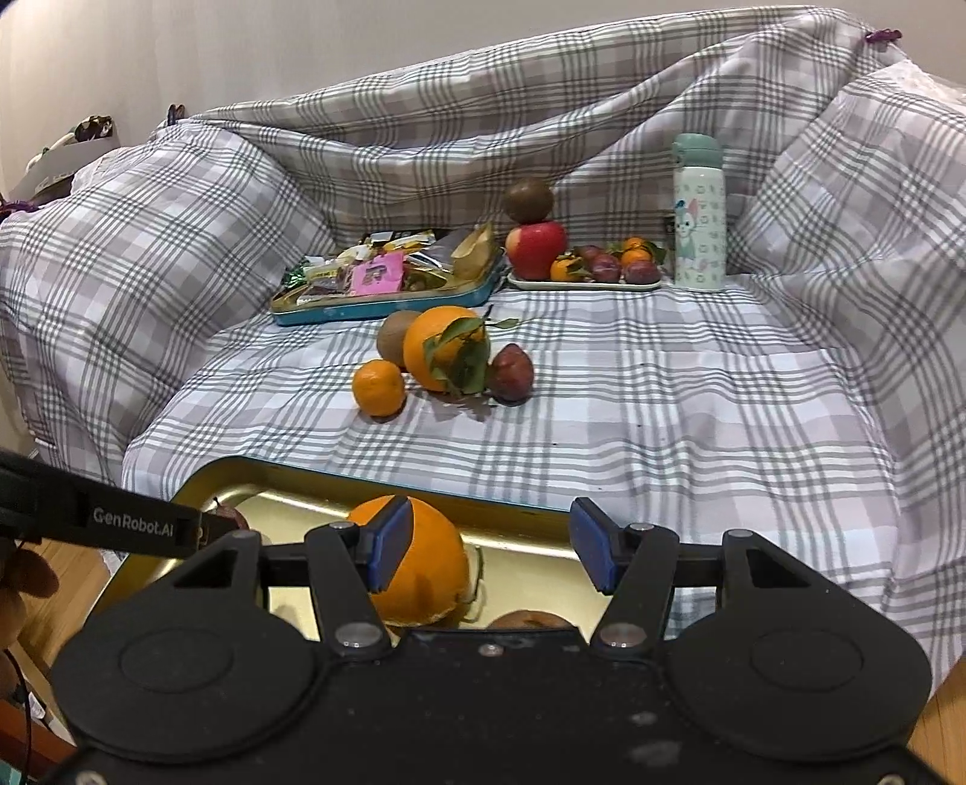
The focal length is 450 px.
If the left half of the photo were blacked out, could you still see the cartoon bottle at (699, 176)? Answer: yes
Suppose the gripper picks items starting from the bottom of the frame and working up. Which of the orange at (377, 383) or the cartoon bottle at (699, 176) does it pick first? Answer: the orange
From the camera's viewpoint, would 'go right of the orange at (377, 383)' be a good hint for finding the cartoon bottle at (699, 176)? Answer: yes
